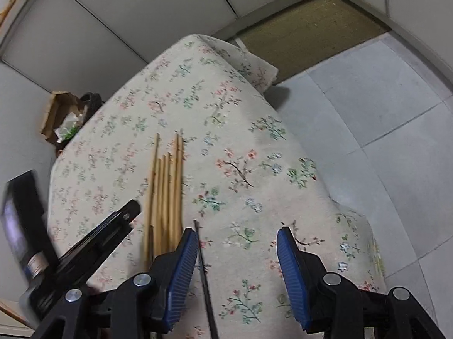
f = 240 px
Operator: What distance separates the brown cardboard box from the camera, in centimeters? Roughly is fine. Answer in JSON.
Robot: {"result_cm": 71}
